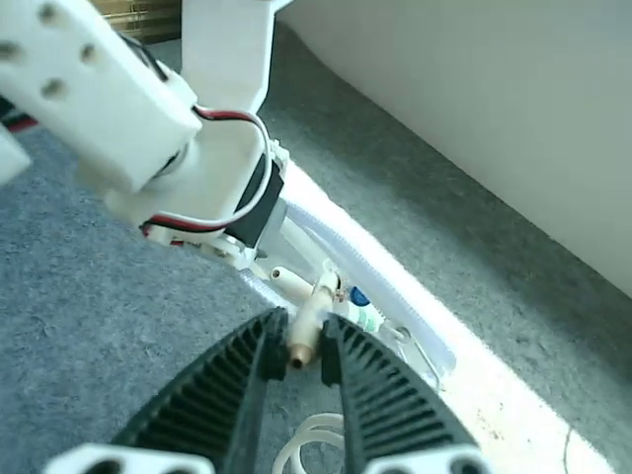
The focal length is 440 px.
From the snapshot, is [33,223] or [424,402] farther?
[33,223]

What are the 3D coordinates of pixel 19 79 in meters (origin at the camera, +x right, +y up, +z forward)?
(-0.060, 0.031, 0.087)

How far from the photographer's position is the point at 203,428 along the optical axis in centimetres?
8.2

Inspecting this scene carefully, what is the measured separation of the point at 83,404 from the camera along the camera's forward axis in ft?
1.01

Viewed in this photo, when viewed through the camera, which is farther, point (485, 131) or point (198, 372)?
point (485, 131)

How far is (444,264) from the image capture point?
440 mm

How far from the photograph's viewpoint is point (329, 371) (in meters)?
0.12

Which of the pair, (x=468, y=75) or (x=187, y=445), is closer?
(x=187, y=445)

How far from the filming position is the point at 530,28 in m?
0.40

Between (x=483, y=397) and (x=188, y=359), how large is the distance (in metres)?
0.23

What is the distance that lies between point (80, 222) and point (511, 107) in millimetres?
430

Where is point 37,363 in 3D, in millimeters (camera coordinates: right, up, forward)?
(-209, -91, 320)

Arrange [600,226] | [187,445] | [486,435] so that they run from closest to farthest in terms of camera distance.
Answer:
1. [187,445]
2. [486,435]
3. [600,226]

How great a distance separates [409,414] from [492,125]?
1.488ft

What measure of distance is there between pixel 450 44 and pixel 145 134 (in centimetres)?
44.4

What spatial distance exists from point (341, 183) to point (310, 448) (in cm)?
27.7

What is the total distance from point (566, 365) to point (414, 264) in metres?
0.16

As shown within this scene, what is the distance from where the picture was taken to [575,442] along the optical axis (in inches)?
13.50

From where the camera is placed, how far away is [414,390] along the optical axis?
0.305 ft

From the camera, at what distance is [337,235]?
18.2cm

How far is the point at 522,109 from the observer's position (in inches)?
17.55

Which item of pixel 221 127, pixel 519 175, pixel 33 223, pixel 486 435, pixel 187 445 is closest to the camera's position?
pixel 187 445

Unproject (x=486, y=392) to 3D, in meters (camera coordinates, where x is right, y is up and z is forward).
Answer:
(0.128, -0.125, 0.359)
